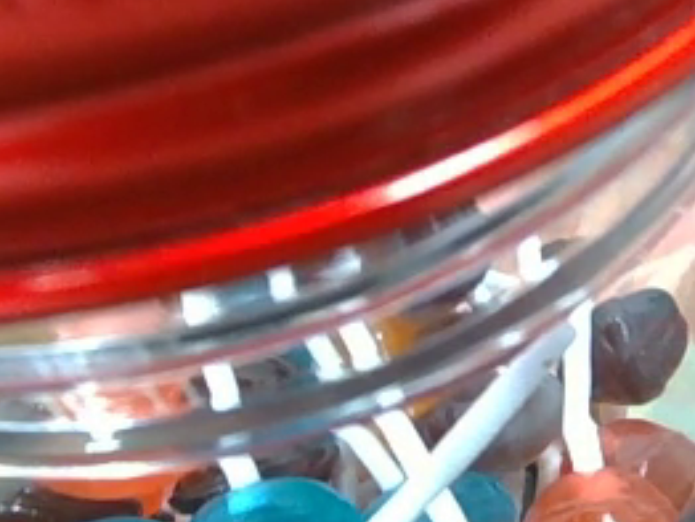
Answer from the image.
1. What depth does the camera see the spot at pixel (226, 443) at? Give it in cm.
about 6.6cm
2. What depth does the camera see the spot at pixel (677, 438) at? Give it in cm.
about 7.7cm
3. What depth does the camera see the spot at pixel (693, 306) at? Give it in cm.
about 7.8cm
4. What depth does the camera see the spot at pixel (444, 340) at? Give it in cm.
about 6.7cm
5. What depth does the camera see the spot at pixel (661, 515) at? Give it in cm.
about 7.6cm
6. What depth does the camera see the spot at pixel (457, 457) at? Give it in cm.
about 7.0cm
